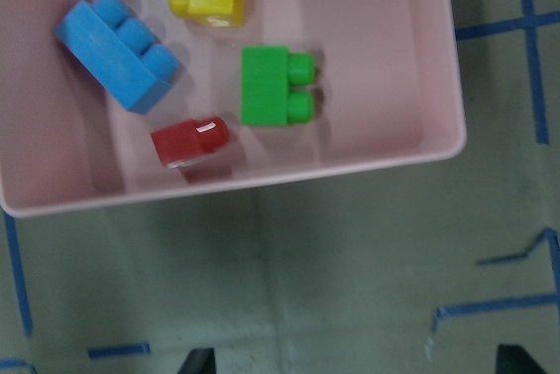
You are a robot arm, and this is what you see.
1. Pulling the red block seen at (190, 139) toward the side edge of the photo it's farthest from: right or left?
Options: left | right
right
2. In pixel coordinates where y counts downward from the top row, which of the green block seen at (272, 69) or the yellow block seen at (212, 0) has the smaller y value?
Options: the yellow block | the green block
the yellow block
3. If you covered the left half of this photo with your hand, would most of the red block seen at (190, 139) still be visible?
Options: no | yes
no
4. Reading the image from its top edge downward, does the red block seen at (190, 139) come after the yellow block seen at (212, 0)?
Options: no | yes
yes
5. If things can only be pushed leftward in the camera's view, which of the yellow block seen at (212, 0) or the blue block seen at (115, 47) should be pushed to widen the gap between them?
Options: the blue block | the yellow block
the blue block
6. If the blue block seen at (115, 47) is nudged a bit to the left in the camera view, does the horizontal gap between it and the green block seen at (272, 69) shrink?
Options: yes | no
no
